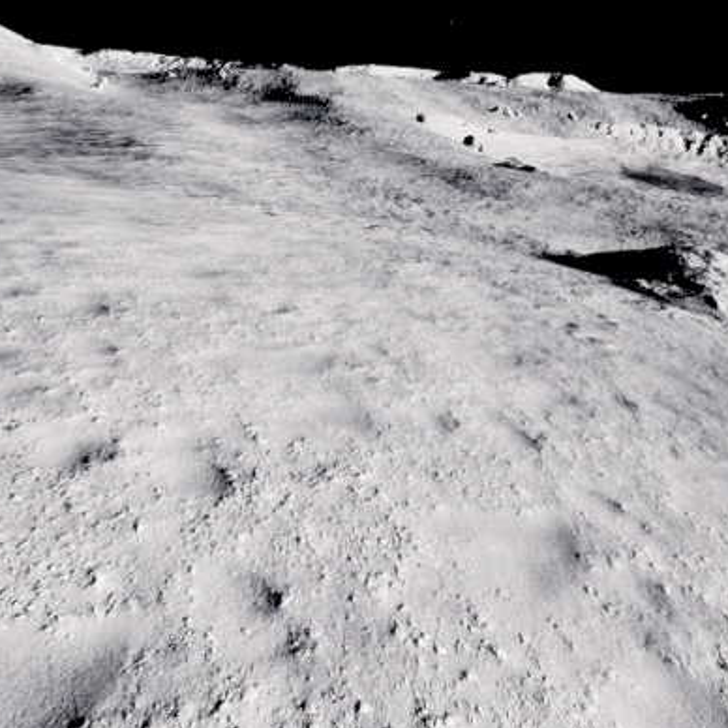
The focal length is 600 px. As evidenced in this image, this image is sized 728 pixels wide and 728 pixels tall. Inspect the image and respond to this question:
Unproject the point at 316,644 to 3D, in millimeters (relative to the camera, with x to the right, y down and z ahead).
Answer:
(-306, 1733, 3767)

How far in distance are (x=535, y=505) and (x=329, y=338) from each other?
4.39m

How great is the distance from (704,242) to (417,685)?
52974mm

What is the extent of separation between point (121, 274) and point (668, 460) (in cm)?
863

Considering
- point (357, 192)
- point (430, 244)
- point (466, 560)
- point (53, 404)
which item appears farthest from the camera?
point (357, 192)

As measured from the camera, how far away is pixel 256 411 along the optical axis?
21.2ft

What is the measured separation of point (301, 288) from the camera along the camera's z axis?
1202 centimetres

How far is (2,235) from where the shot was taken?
1005cm

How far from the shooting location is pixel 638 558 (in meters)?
5.74

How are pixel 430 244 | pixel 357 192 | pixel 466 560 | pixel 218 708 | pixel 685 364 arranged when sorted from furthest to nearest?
pixel 357 192
pixel 430 244
pixel 685 364
pixel 466 560
pixel 218 708

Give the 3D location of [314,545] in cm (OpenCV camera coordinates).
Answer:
(-39, 139, 465)

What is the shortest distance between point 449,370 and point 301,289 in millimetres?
3871

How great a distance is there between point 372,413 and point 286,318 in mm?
3283

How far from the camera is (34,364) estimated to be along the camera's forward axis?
607 centimetres

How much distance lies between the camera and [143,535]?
4.23m

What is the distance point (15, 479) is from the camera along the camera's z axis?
4.39m

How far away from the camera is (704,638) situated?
4895 mm

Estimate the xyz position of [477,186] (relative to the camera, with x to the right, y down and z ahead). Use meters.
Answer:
(12.28, -19.52, 65.96)

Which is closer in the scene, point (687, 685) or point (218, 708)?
point (218, 708)

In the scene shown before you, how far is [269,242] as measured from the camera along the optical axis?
16.0m

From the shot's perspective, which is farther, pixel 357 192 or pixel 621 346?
pixel 357 192

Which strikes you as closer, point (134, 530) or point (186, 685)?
point (186, 685)

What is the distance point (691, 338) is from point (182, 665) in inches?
695
